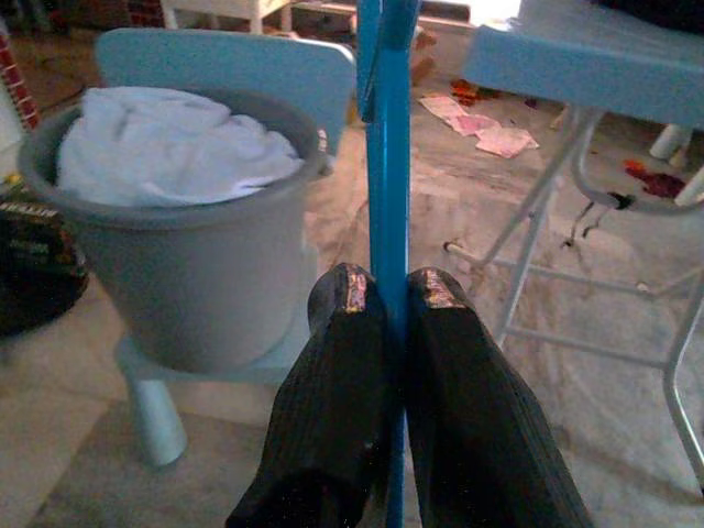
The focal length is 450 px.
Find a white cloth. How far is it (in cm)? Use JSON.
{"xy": [145, 147], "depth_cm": 48.3}
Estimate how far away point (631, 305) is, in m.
1.224
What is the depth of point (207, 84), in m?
0.651
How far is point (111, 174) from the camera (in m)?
0.427
